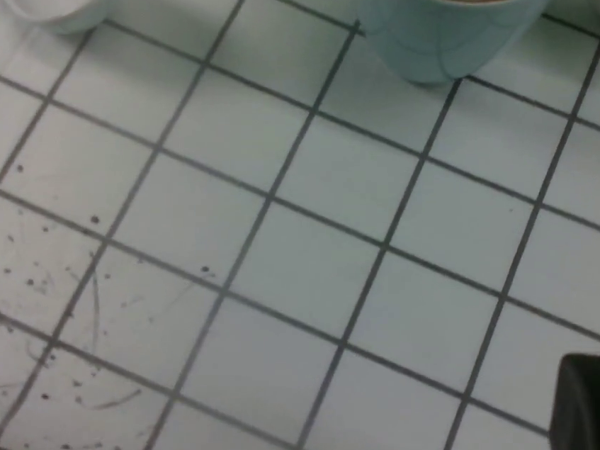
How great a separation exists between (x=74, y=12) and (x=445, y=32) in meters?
0.156

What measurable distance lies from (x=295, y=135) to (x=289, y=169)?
15mm

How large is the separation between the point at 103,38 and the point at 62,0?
0.99 inches

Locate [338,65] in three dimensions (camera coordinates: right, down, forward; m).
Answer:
(0.016, -0.065, 0.265)

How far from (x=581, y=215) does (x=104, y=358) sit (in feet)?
0.611

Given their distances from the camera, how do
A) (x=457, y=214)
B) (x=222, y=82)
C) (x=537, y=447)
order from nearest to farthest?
(x=537, y=447), (x=457, y=214), (x=222, y=82)

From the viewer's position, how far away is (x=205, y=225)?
250 mm

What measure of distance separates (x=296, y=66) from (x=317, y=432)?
0.143 m

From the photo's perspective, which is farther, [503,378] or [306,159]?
[306,159]

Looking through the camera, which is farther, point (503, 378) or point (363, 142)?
point (363, 142)

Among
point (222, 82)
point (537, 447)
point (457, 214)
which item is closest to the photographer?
point (537, 447)

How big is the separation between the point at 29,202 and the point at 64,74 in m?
0.054

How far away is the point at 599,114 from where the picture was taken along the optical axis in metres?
0.253

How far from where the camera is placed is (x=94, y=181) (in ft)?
0.842

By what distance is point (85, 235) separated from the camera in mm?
251

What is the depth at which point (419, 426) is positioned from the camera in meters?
0.225

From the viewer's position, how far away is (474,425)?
0.736 feet

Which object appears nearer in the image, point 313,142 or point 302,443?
point 302,443

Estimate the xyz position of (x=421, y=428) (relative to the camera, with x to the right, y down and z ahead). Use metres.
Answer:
(0.043, 0.073, 0.225)

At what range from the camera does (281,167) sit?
0.834 ft

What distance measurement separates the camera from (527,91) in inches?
10.12

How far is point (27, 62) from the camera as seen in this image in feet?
0.891

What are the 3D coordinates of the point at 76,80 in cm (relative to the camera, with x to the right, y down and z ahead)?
(-8.8, -5.7, 26.8)
